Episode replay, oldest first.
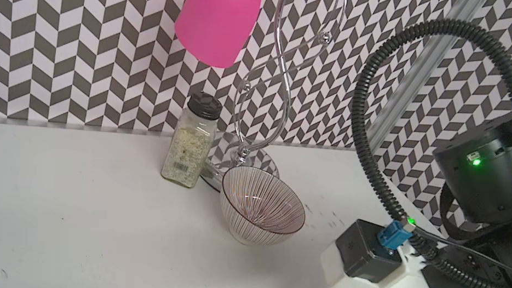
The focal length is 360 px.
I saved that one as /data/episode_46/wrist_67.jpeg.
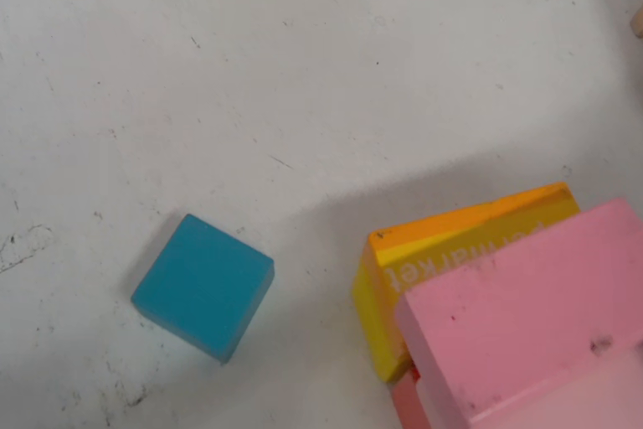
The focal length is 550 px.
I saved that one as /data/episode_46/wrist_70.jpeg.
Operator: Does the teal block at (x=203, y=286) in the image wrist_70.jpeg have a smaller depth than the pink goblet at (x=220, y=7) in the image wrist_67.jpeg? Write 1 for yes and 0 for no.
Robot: 1
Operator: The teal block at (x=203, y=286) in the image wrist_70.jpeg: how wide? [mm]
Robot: 32mm.
